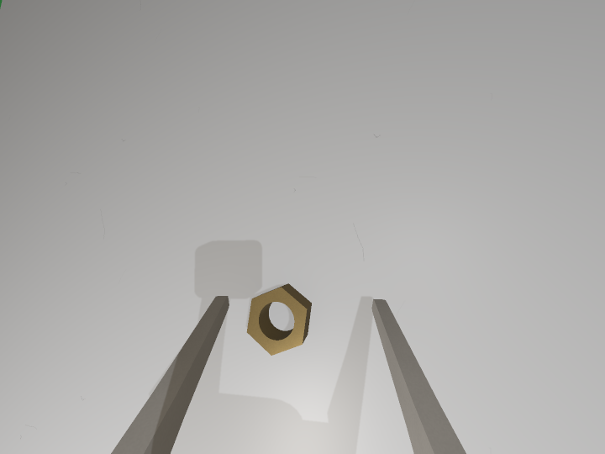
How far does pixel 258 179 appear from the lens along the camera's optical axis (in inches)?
7.71

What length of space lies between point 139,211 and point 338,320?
0.630ft

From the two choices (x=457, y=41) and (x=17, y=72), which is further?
(x=17, y=72)

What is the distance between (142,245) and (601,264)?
325 millimetres

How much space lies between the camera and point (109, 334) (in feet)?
0.68

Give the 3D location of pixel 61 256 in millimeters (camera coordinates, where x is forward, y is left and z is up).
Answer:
(226, 224, -27)

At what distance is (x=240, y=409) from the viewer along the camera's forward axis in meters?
0.18

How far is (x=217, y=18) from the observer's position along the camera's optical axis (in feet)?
0.73

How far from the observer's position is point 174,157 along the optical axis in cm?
21.4

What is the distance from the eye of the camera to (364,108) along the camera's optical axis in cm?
18.5

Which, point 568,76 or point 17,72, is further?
point 17,72

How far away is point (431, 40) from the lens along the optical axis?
0.18m

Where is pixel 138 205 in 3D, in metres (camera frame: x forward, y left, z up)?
(0.216, 0.146, 0.019)

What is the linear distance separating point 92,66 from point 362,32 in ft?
0.87

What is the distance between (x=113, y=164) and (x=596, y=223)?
369 millimetres

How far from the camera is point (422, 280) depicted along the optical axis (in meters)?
0.16
